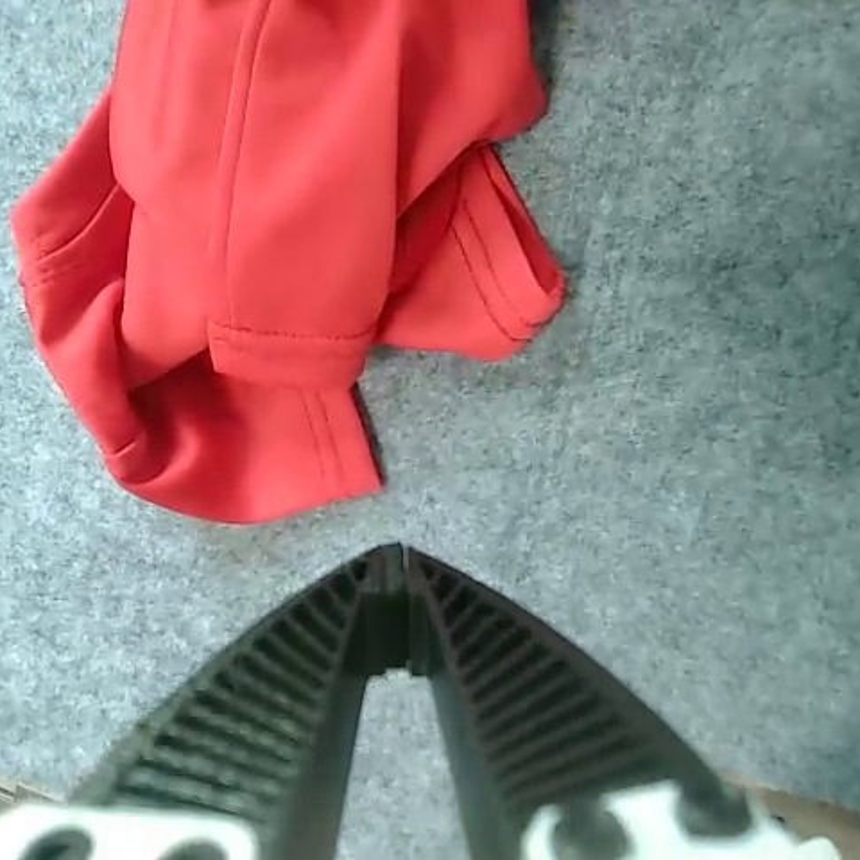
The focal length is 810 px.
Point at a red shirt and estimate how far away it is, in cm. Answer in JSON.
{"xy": [287, 217], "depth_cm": 21.1}
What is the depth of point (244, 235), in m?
0.214
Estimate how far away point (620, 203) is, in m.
0.248
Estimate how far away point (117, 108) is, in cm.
22.3
